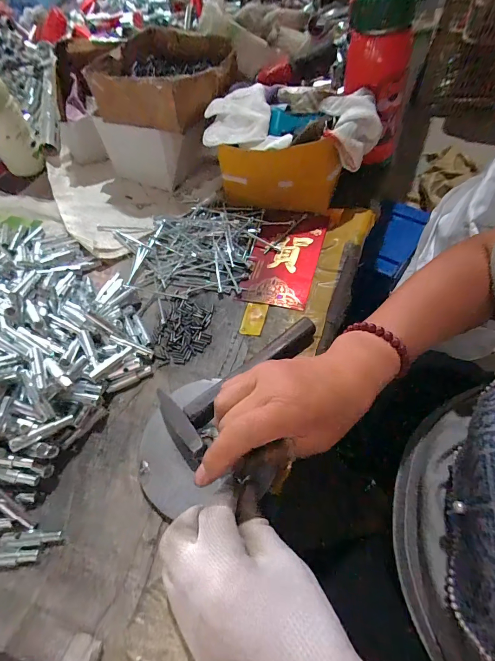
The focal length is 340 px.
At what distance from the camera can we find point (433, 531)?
330mm

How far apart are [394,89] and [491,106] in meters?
1.900

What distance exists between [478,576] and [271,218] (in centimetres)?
43.0

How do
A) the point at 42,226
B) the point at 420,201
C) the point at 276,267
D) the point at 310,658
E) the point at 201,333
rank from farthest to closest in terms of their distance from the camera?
the point at 420,201, the point at 42,226, the point at 276,267, the point at 201,333, the point at 310,658

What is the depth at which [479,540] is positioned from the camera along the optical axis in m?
0.259

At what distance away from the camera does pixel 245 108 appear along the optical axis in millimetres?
432

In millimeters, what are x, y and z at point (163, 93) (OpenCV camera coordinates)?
(-103, -292, 414)

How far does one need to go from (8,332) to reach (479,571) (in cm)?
45.1

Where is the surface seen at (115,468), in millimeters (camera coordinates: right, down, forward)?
(-122, 127, 309)

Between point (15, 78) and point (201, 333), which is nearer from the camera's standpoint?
point (201, 333)

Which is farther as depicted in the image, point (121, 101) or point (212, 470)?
point (121, 101)

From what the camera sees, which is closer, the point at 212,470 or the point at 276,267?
the point at 212,470

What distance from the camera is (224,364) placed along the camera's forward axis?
358 mm

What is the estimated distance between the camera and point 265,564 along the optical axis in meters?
0.211

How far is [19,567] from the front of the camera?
27.3 centimetres

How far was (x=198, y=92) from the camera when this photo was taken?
432 millimetres

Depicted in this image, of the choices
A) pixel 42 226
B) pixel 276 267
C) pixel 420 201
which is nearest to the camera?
pixel 276 267

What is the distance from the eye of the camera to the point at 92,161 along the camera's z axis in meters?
0.598

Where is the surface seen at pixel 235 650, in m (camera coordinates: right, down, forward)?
(-0.007, 0.180, 0.189)

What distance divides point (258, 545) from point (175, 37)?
0.667 m

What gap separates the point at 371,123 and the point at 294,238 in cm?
16.2

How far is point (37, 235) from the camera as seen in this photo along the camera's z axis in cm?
49.5

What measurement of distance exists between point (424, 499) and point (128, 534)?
295 millimetres
